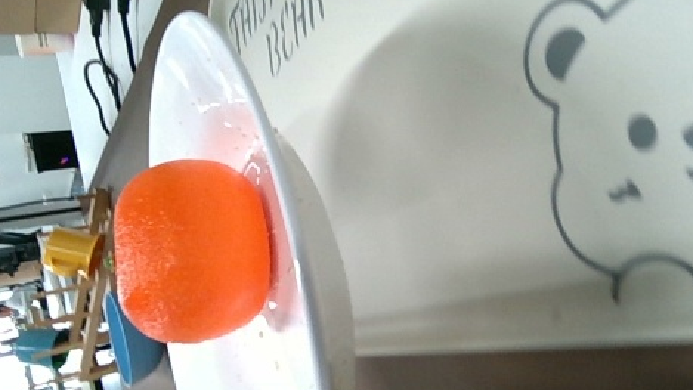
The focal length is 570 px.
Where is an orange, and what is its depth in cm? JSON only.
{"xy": [189, 223], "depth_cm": 20.5}
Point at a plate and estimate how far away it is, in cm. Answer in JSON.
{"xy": [243, 381], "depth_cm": 26.4}
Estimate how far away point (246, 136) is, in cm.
23.0
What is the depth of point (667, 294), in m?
0.173
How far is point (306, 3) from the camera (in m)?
0.320
